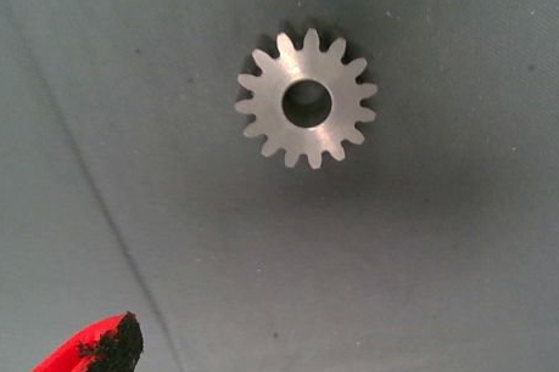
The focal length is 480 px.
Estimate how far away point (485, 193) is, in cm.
18.9
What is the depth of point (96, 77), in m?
0.154
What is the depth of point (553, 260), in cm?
20.9
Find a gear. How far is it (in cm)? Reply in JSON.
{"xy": [295, 65], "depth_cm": 13.5}
